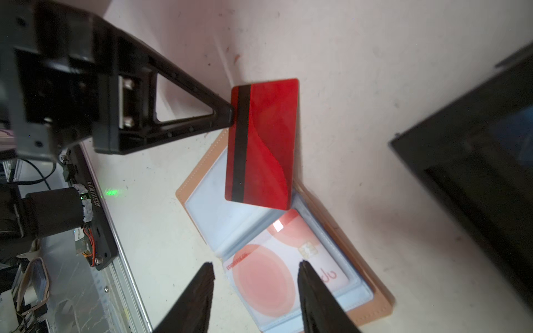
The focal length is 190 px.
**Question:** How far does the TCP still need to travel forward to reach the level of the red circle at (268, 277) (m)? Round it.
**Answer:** 0.03

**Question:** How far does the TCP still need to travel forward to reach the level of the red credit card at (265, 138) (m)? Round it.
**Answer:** 0.07

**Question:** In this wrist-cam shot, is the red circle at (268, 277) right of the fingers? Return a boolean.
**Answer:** True

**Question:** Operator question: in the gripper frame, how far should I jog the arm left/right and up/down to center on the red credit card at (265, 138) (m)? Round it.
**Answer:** 0.01 right, 0.04 up

